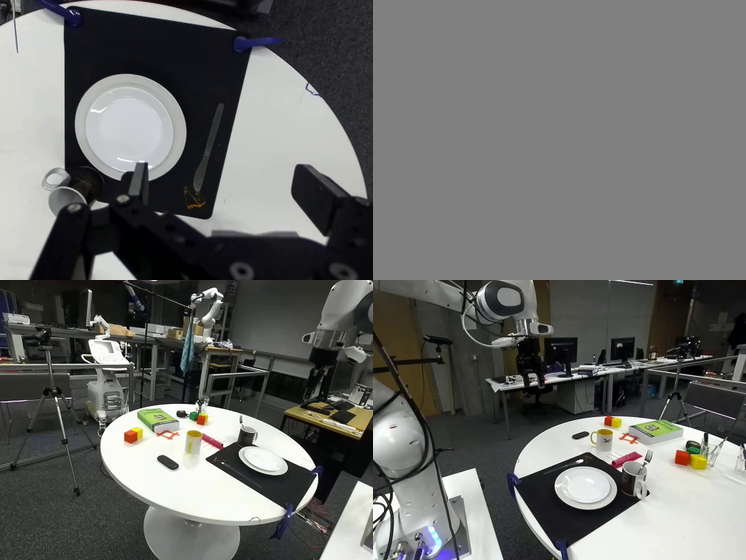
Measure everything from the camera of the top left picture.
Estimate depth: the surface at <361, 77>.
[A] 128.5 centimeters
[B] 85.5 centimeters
A
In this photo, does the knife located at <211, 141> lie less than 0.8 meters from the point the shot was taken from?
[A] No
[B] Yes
B
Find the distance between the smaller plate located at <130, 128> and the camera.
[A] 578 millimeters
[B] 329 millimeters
A
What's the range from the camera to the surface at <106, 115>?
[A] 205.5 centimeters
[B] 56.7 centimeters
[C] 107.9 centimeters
B
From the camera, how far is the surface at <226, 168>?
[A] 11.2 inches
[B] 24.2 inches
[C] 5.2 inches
B
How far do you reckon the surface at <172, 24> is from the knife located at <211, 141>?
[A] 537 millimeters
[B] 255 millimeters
B
